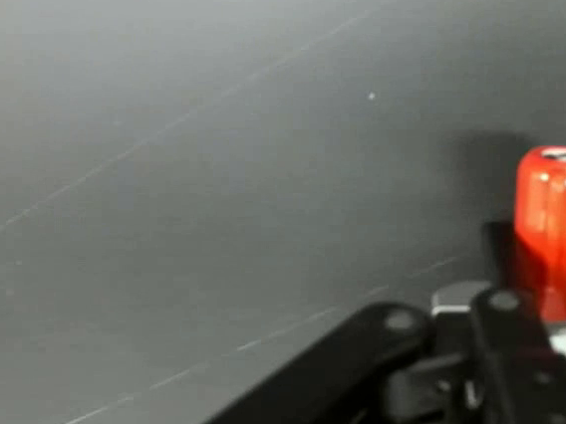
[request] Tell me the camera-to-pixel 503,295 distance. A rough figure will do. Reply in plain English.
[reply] In camera coordinates, pixel 503,295 has a depth of 12 centimetres.
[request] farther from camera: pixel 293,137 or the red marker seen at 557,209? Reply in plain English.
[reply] Ranking pixel 293,137 and the red marker seen at 557,209 by depth, the farther comes out as pixel 293,137.
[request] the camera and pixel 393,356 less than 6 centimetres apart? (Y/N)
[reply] N
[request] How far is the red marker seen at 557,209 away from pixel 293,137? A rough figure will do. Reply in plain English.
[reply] From the red marker seen at 557,209 to pixel 293,137 it is 7 centimetres.
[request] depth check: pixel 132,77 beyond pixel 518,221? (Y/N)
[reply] Y
